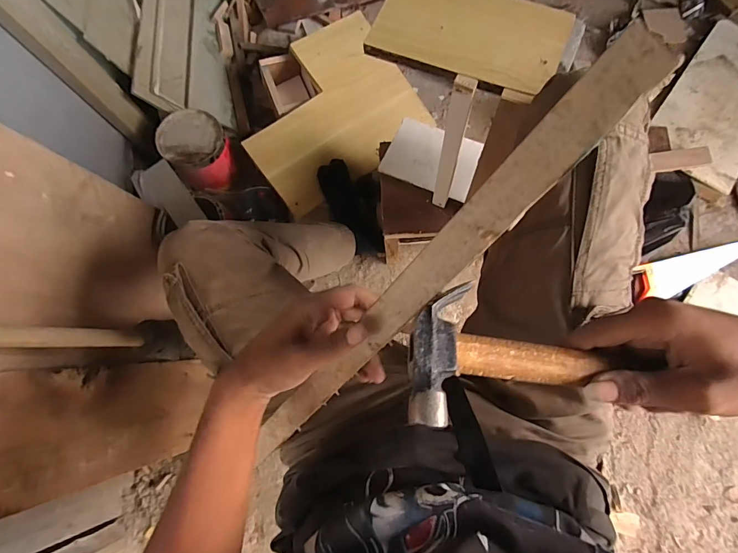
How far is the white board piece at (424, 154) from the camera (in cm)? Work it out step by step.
Endpoints: (389, 145), (474, 175)
Real span ~ 19.4 cm
Span in pixels = sqrt((474 - 389)**2 + (175 - 145)**2) = 90 px
Focal length ~ 400 px
Depth = focal length * real span / span in pixels = 400 * 19.4 / 90 = 86.2 cm
